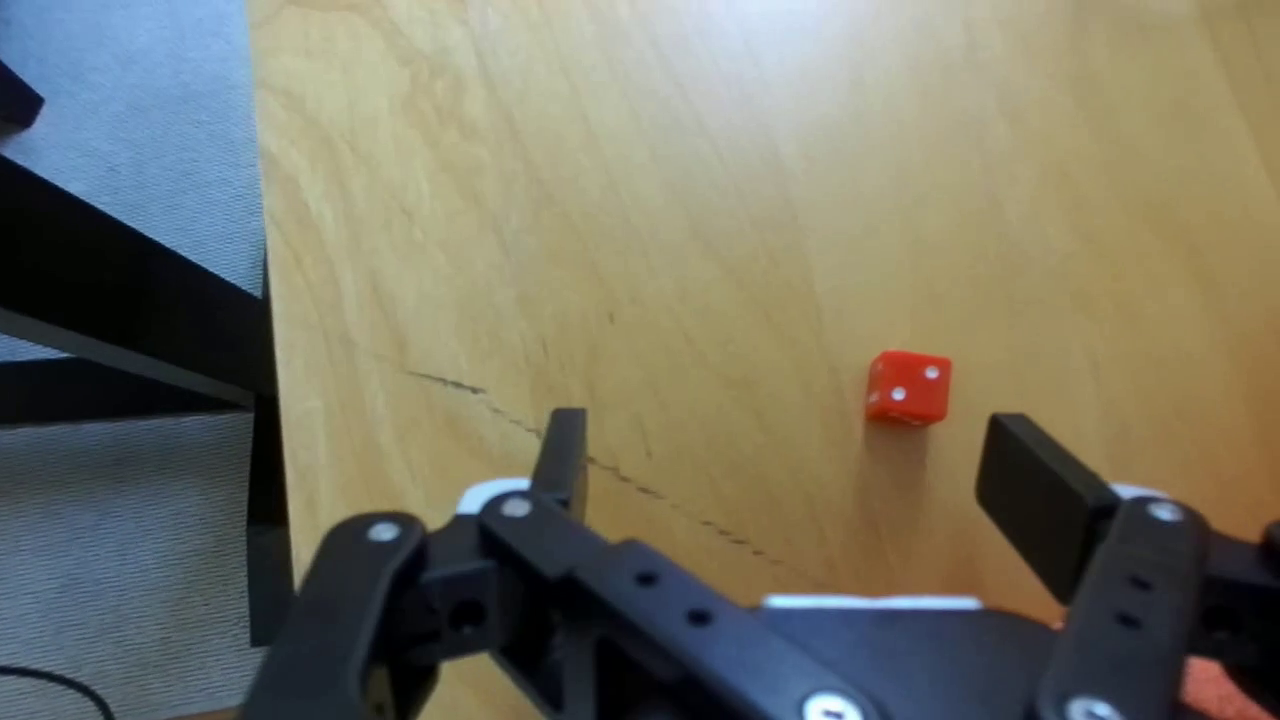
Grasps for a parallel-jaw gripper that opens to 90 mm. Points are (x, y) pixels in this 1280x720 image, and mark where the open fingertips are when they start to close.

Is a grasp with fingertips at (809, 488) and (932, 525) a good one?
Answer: No

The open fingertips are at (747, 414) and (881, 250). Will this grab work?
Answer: No

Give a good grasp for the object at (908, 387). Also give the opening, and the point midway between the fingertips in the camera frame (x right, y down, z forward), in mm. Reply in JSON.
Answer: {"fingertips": [[822, 384], [977, 402]], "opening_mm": 38, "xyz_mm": [62, 7, 181]}

